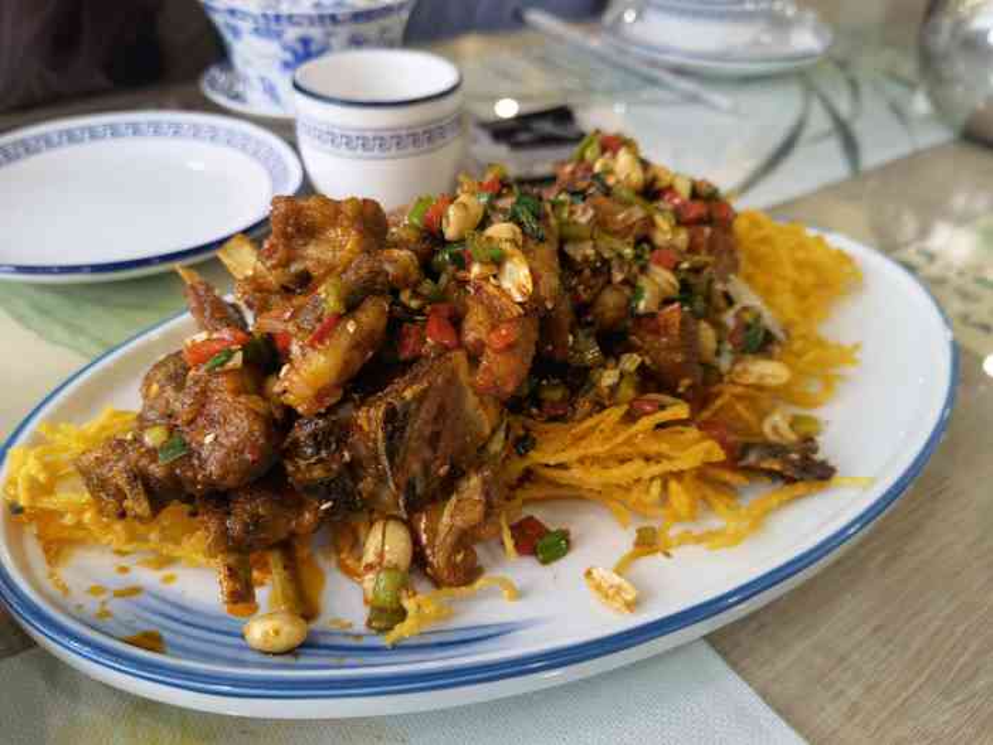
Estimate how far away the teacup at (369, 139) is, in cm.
36.0
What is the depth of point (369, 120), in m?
0.331
